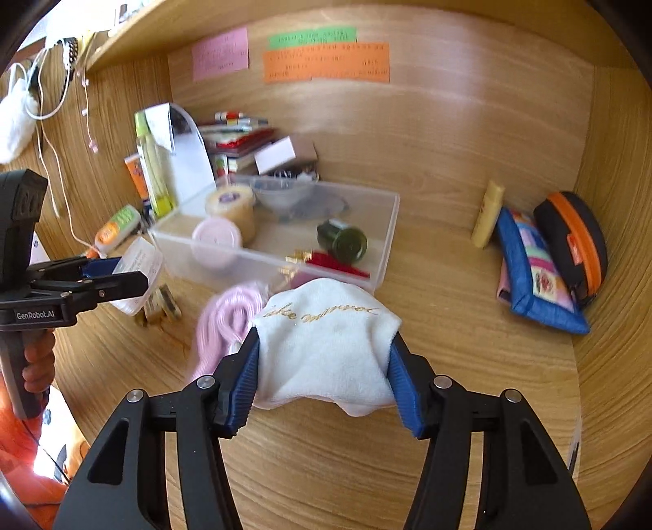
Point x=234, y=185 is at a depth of 0.327 m.
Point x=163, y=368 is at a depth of 0.198 m.
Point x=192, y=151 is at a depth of 0.321 m.
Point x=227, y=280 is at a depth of 0.248 m.
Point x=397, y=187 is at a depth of 0.374 m.
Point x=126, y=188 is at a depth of 0.383 m.
